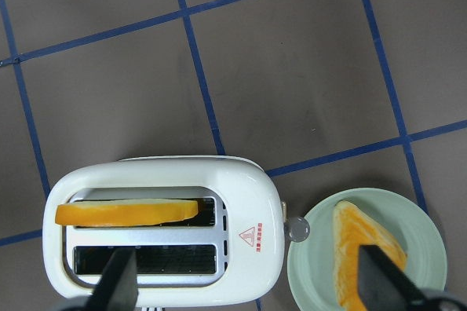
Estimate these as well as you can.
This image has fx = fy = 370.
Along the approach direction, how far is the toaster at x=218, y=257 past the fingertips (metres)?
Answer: 0.159
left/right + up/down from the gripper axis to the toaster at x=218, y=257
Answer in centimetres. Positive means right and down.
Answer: -1.1, 8.2
